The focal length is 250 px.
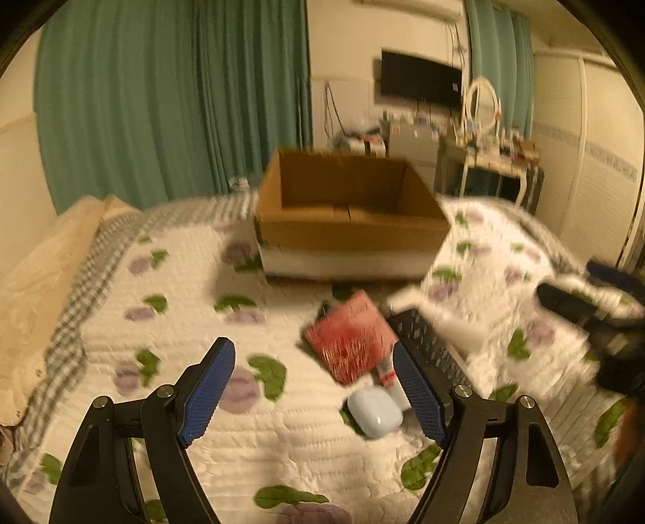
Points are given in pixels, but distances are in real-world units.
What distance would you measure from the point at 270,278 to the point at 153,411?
0.234m

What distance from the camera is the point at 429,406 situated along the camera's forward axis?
0.072 m

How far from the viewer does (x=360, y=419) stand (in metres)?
0.171

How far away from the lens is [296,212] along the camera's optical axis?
39.7cm

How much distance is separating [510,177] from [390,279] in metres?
2.221

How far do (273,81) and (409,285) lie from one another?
1.997 m

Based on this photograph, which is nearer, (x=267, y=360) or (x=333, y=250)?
(x=267, y=360)

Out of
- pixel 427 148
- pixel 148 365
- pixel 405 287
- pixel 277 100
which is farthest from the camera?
pixel 277 100

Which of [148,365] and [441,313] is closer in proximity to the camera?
[148,365]

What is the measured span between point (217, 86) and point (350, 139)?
1.182 meters

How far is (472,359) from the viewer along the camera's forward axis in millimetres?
219

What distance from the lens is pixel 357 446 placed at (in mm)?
157

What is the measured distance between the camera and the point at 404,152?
1445mm

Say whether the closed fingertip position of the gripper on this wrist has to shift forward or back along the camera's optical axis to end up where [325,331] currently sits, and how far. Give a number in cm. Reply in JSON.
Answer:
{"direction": "forward", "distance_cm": 9.0}

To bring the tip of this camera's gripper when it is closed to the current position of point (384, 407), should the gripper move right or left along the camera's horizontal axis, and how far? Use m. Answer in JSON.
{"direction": "right", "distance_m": 0.060}

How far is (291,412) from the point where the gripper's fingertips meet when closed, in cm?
8.6

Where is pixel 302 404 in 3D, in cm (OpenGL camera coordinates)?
(-0.8, -10.3, -18.0)

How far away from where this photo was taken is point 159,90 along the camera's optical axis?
952 millimetres

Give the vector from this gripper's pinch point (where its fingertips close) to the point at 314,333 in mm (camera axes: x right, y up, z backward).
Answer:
(2, -18, -90)

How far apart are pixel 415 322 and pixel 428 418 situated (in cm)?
17.8

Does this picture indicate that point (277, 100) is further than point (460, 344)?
Yes

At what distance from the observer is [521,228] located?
1.197 ft

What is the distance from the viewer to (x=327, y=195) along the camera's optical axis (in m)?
0.393

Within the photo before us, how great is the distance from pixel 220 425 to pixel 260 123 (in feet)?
6.789

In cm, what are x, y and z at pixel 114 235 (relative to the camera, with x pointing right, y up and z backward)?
(-42.7, 8.7, -40.6)

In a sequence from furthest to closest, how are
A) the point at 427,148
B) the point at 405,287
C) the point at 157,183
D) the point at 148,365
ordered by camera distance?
the point at 427,148
the point at 157,183
the point at 405,287
the point at 148,365

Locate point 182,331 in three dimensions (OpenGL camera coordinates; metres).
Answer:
(-0.133, -0.057, -0.225)
